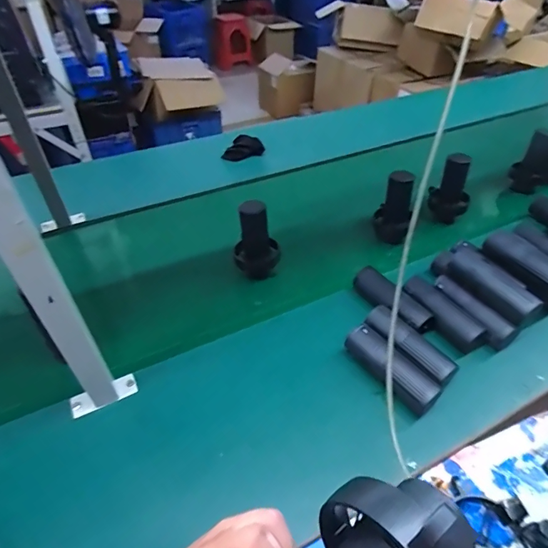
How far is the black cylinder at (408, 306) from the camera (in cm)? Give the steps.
Edge pixels: (356, 274), (428, 330)
True span ≈ 17.2 cm
Apparent span = sqrt((428 - 356)^2 + (330 - 274)^2) = 91 px
Focal length ≈ 400 px
Depth = focal length * true span / apparent span = 400 * 17.2 / 91 = 75.6 cm
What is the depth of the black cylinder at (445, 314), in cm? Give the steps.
Edge pixels: (406, 282), (480, 346)
True span ≈ 17.5 cm
Apparent span = sqrt((480 - 406)^2 + (346 - 282)^2) = 98 px
Depth = focal length * true span / apparent span = 400 * 17.5 / 98 = 71.4 cm
